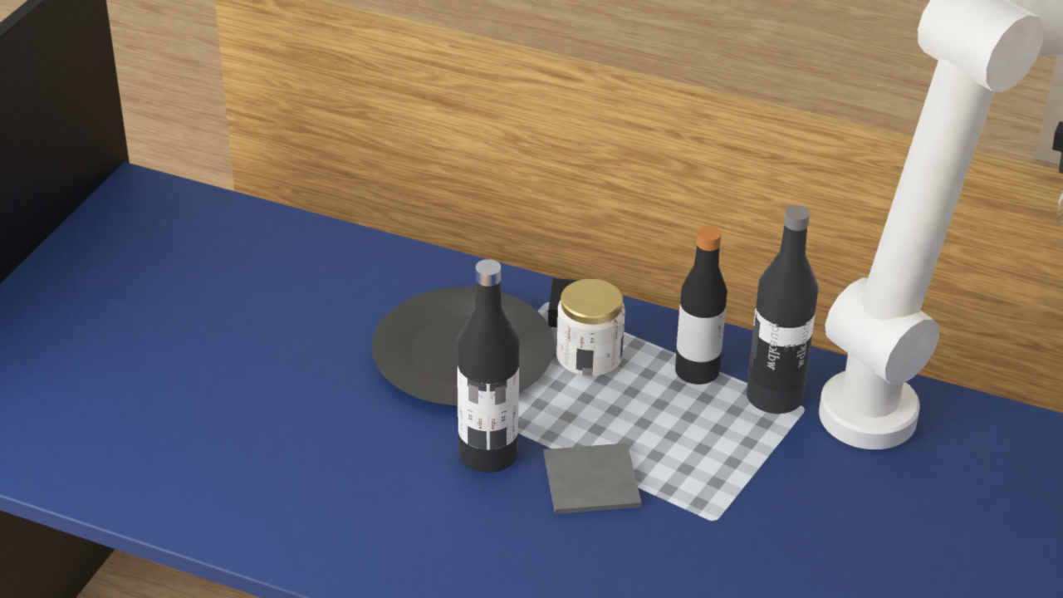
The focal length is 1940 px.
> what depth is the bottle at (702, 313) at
It's 2.51 m away.
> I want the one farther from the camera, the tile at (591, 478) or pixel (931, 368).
Looks like pixel (931, 368).
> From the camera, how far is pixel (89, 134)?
Around 2.86 m.
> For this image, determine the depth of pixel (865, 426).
2.48 m from the camera.
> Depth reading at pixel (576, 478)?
Depth: 2.43 m.
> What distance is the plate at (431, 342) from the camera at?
I'd estimate 2.64 m.
